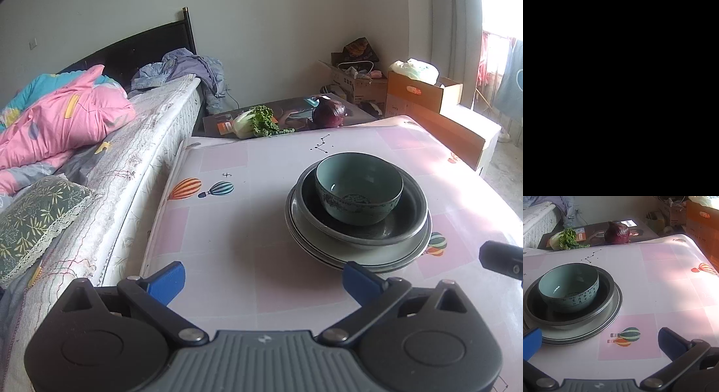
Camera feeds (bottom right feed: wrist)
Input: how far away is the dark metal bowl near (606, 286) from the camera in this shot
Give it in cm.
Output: It's 33.0 cm away.
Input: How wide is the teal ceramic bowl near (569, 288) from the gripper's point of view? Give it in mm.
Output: It's about 103 mm across.
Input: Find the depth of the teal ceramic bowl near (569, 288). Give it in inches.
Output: Its depth is about 14.9 in.
